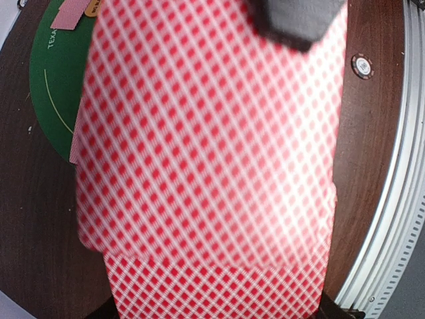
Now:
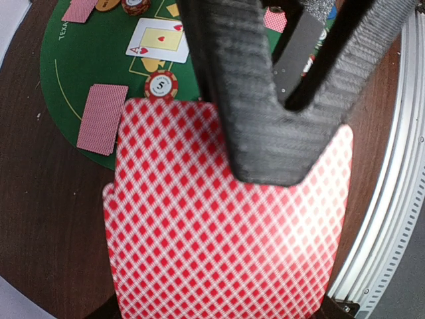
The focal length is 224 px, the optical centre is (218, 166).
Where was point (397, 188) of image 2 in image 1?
[403, 194]
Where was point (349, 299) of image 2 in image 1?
[355, 307]
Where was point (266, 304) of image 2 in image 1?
out of view
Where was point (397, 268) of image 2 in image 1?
[403, 274]
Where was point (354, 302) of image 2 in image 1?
[360, 310]
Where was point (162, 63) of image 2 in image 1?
hidden
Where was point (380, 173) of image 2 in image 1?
[386, 180]
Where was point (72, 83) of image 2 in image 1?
[63, 94]
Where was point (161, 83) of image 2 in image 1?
hidden
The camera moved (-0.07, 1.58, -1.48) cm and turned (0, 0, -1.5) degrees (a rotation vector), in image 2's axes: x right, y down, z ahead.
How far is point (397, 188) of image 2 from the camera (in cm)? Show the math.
Same point in image 1: (403, 194)
Lens distortion: too large to triangulate
Estimated depth ≈ 27.7 cm
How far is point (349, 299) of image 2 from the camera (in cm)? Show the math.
Same point in image 1: (355, 307)
Lens distortion: too large to triangulate
Estimated depth ≈ 28.4 cm
